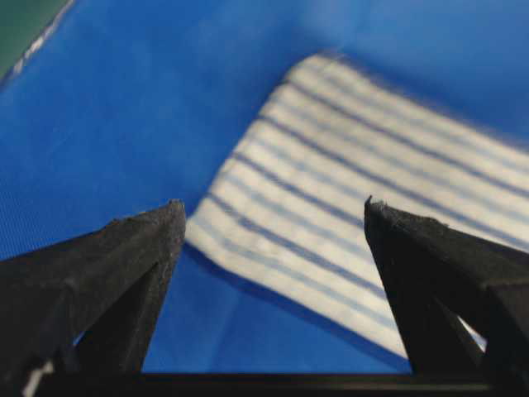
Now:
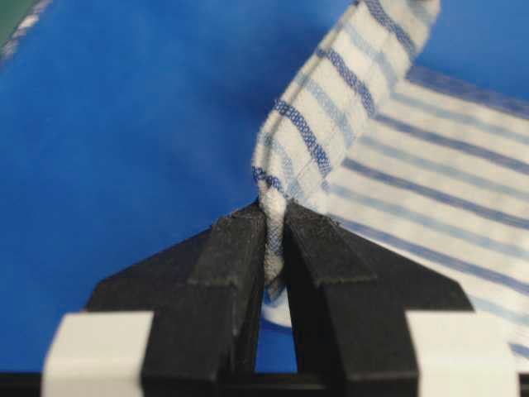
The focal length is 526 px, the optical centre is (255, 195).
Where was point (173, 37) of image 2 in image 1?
[176, 69]
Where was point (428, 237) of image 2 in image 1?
hidden
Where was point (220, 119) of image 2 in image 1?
[214, 143]
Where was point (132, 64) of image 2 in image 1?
[137, 90]
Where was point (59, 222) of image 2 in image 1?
[59, 225]
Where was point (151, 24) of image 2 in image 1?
[157, 56]
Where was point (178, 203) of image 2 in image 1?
hidden
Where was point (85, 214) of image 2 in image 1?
[84, 220]
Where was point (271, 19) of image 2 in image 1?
[265, 59]
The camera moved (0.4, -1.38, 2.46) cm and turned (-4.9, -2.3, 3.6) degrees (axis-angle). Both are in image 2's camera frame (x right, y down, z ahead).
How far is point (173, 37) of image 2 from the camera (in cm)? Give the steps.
Match in image 1: (176, 69)
Lens distortion: small
Corrected for the turn = (176, 69) rotated by (4.9, 2.3, -3.6) degrees = (187, 26)
Parallax in x = 187 - 173 = 14 px
Pixels from centre = 187 - 255 = -68 px
Depth = (focal length * move right - pixels from centre * move ahead) / parallax = (526 * 0.4 - (-68) * 2.46) / 14 = (210.4 - (-167.28)) / 14 = 377.68 / 14 = 27.0 cm
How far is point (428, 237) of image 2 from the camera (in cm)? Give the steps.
Match in image 1: hidden, so can't triangulate
Estimated depth ≈ 21.4 cm
